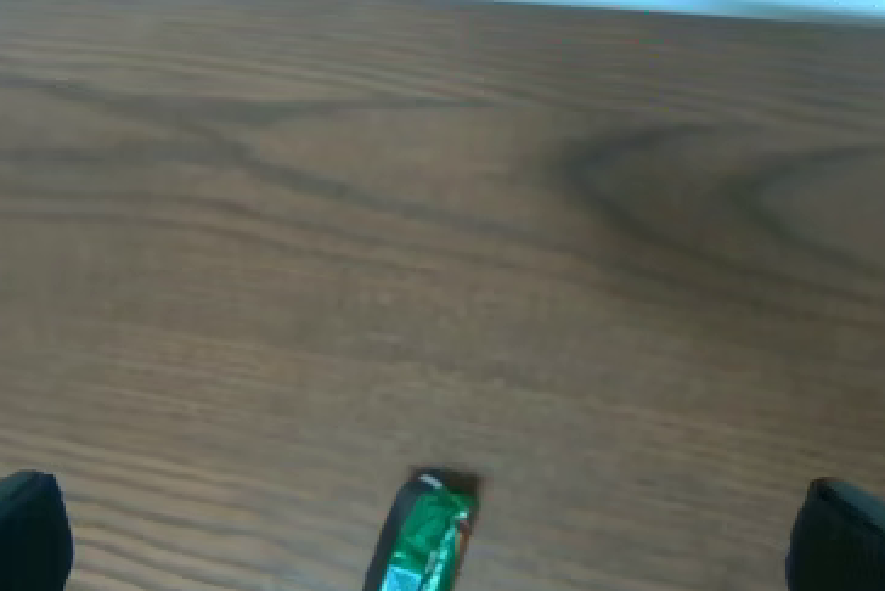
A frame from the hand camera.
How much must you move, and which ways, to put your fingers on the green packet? Left by 0.2 inches, down by 7.6 inches and forward by 6.0 inches.
